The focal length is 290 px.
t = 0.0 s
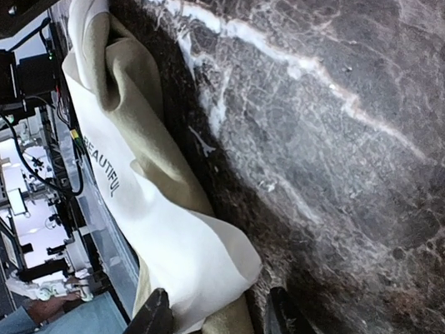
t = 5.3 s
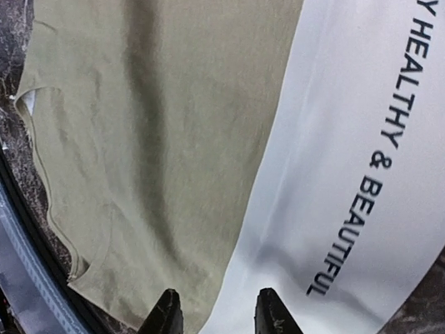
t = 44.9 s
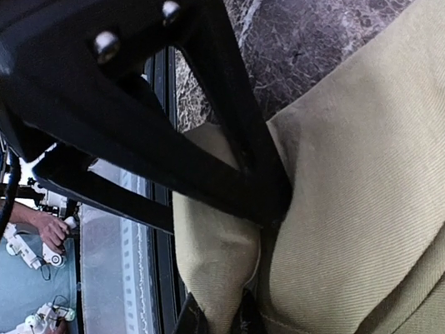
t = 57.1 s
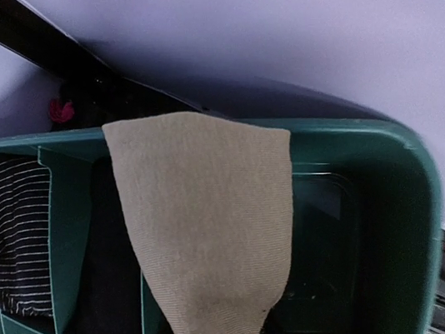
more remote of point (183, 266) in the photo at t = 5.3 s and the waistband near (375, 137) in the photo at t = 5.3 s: point (183, 266) in the photo at t = 5.3 s
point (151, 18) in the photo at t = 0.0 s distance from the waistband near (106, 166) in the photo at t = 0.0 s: 3.0 inches
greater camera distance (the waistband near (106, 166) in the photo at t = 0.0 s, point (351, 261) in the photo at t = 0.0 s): the waistband near (106, 166) in the photo at t = 0.0 s
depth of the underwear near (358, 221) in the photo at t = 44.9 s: 2.4 inches
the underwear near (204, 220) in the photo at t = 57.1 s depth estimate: 2.7 inches
